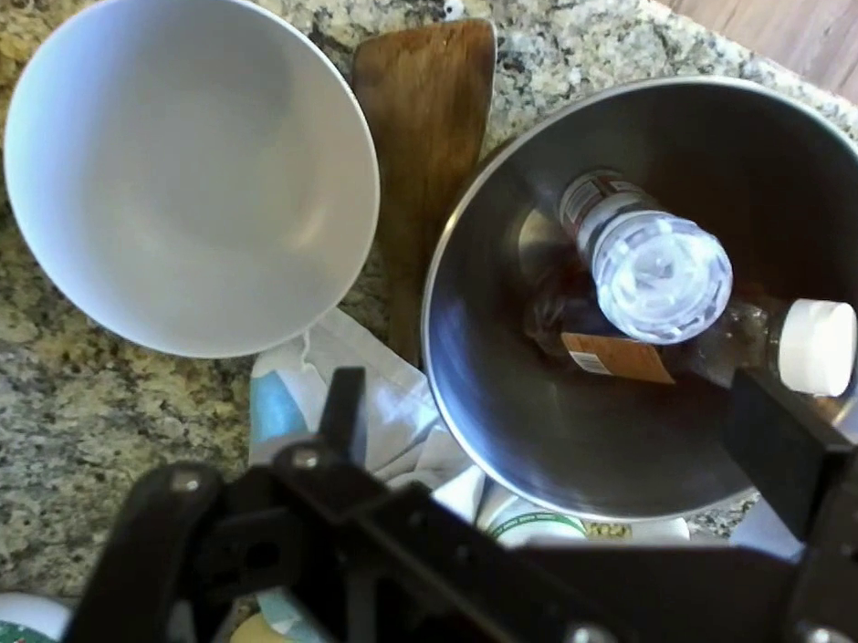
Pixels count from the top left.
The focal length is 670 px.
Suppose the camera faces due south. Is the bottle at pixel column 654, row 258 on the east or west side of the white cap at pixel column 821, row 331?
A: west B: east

B

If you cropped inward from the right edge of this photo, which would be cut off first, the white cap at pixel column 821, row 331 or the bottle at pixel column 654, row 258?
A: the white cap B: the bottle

A

